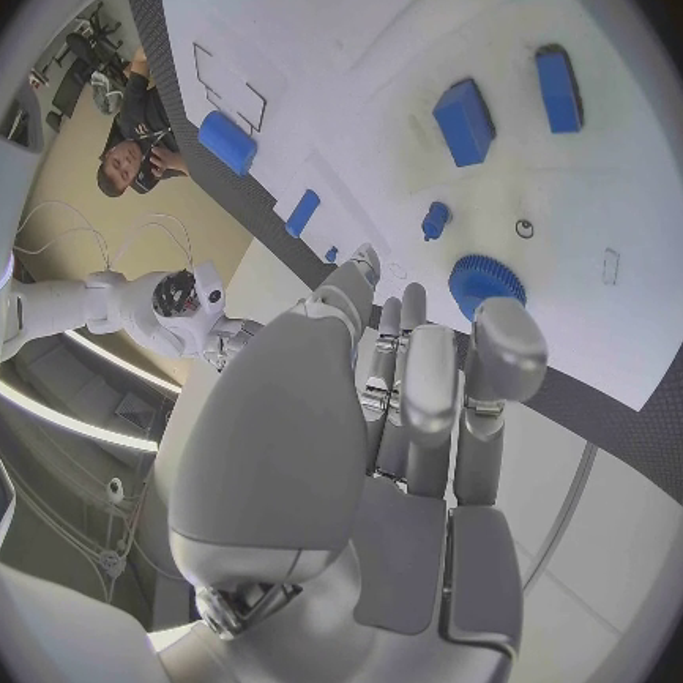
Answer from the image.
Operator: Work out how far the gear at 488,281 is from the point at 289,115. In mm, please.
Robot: 172mm
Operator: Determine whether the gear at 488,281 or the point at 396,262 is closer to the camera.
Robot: The gear at 488,281
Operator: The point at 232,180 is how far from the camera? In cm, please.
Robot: 31.9cm
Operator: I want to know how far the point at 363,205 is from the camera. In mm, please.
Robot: 172mm
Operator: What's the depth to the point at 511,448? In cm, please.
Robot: 61.6cm
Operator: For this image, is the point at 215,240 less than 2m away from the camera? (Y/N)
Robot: Y
